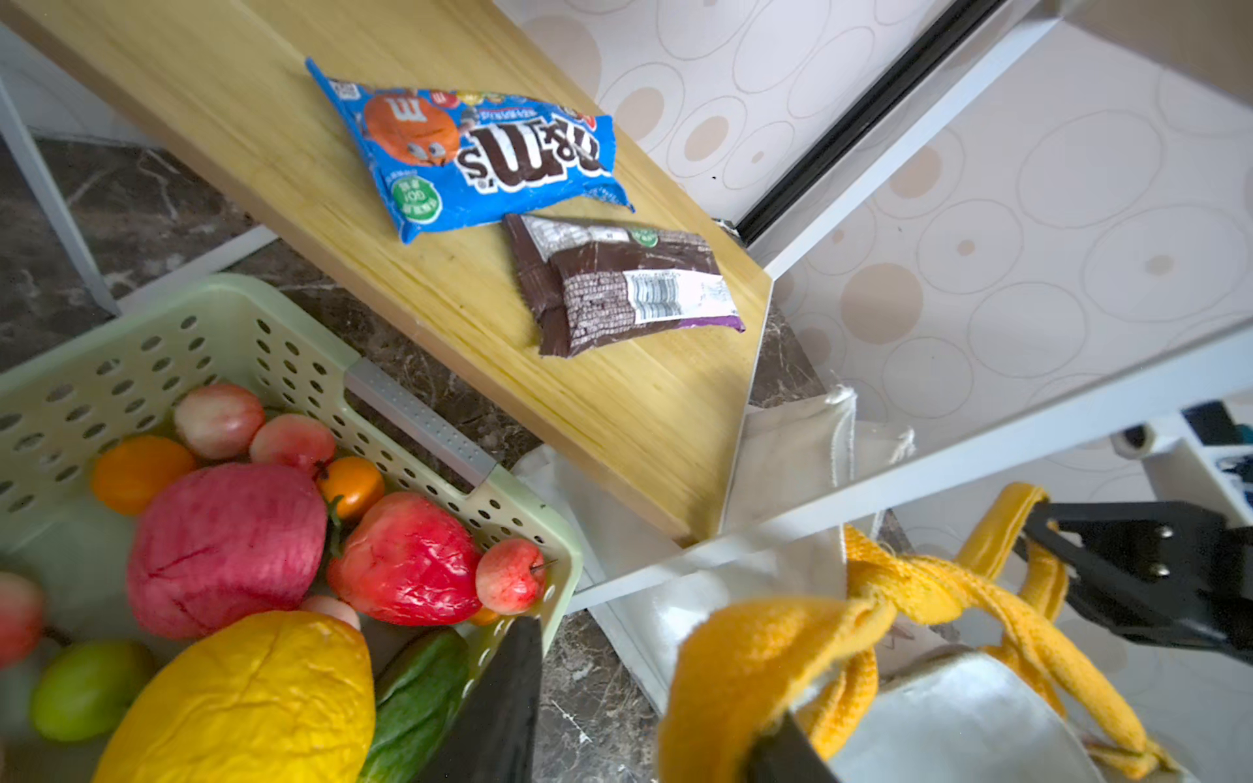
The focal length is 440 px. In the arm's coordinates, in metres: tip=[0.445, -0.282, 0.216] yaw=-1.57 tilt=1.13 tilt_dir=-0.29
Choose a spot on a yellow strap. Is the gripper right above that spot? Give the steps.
Yellow strap: pixel (750, 659)
Where the gripper would land: (444, 678)
Error right in the image ≈ 0.007 m
Error up in the image ≈ -0.005 m (measured in the arm's xy plane; from this camera angle, the point appears above the landing spot)
Image right, in the arm's axes = (cos(yaw), sin(yaw)) = (cos(-1.57), sin(-1.57)) = (0.001, -1.000)
Image up, in the arm's axes = (-sin(yaw), cos(yaw)) = (1.000, 0.001)
Move = error right * image right + error up * image up = 0.007 * (0.001, -1.000) + (-0.005) * (1.000, 0.001) = (-0.005, -0.007) m
New position = tip + move = (0.445, -0.282) + (-0.005, -0.007) = (0.440, -0.289) m
Length of the move = sqrt((-0.005)^2 + (-0.007)^2) = 0.009 m
Lined up (within 0.02 m)? 0.009 < 0.02, so yes
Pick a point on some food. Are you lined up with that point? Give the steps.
Food: pixel (467, 156)
Where the gripper would land: (444, 678)
Error right in the image ≈ -0.056 m (measured in the arm's xy plane; from this camera angle, the point appears right of the landing spot)
Error up in the image ≈ 0.151 m
Image right, in the arm's axes = (cos(yaw), sin(yaw)) = (cos(-1.57), sin(-1.57)) = (0.001, -1.000)
Image up, in the arm's axes = (-sin(yaw), cos(yaw)) = (1.000, 0.001)
Move = error right * image right + error up * image up = -0.056 * (0.001, -1.000) + 0.151 * (1.000, 0.001) = (0.151, 0.056) m
New position = tip + move = (0.445, -0.282) + (0.151, 0.056) = (0.596, -0.226) m
Length of the move = sqrt(0.151^2 + 0.056^2) = 0.161 m
Lined up (within 0.02 m)? 0.161 >= 0.02, so no
